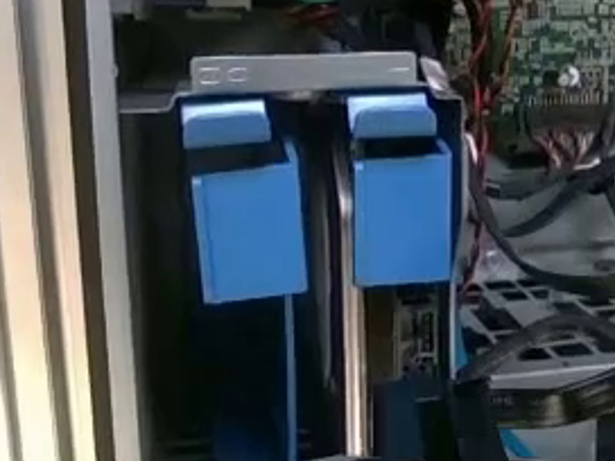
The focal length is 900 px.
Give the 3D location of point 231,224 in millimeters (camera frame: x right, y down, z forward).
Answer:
(-14, -1, 175)

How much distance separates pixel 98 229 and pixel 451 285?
0.074 metres

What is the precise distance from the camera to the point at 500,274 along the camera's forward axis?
33.5cm

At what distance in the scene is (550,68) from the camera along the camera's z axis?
0.319 m

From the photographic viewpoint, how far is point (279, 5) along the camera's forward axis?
9.56 inches

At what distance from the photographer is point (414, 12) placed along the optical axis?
0.858 feet

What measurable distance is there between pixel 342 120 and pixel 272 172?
0.018m

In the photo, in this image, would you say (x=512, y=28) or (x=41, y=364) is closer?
(x=512, y=28)

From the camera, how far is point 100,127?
0.513 ft

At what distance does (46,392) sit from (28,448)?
22mm

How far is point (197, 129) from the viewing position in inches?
6.53

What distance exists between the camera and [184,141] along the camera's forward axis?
0.168 meters

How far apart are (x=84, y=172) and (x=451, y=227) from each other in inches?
2.85

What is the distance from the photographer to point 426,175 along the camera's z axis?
17.8 centimetres

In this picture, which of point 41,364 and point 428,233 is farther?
point 41,364

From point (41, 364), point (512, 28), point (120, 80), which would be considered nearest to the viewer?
point (120, 80)

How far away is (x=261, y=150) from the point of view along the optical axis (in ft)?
0.576

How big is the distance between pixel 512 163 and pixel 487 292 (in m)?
0.048

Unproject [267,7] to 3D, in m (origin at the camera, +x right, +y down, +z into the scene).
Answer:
(-0.011, -0.062, 0.244)

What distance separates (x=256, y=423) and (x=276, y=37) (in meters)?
0.111

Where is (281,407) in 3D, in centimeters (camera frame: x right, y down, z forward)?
(-0.6, 4.6, 23.9)

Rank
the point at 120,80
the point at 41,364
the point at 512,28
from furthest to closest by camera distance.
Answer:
1. the point at 41,364
2. the point at 512,28
3. the point at 120,80

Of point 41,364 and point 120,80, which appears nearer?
point 120,80
